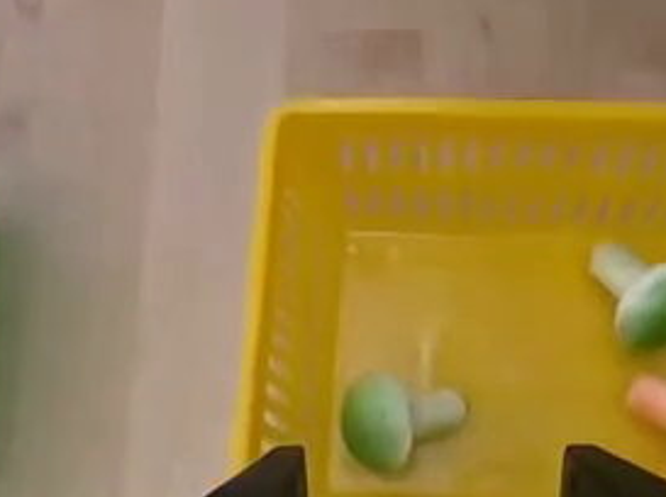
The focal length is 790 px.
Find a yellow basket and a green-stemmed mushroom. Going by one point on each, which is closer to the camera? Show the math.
Yellow basket: at (442, 203), depth ≈ 24.1 cm
Green-stemmed mushroom: at (659, 291), depth ≈ 21.8 cm
Compare the depths: 21.8 < 24.1
Closer: green-stemmed mushroom
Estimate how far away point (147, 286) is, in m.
0.262
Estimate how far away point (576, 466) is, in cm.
10.3
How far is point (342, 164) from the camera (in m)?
0.227
